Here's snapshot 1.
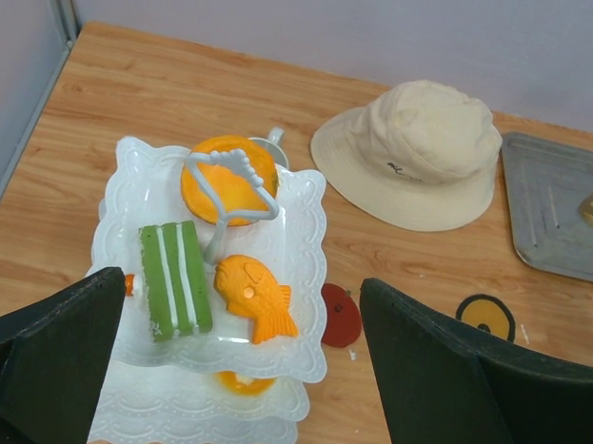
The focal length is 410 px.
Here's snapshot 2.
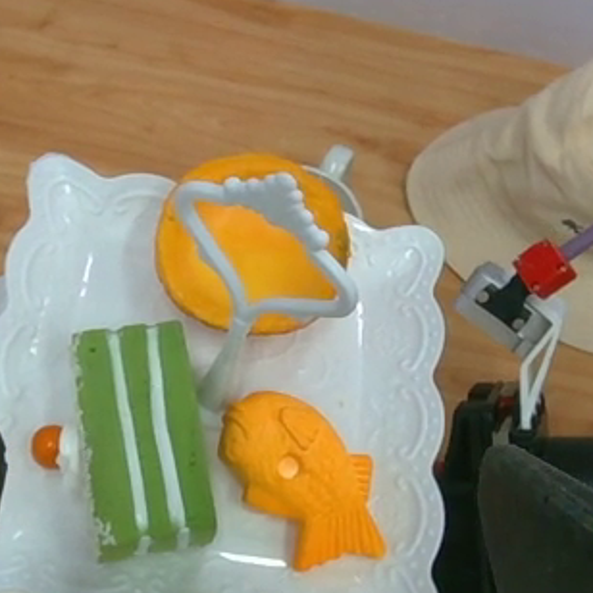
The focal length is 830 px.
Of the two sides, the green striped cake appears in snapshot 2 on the left.
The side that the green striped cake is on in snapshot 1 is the left.
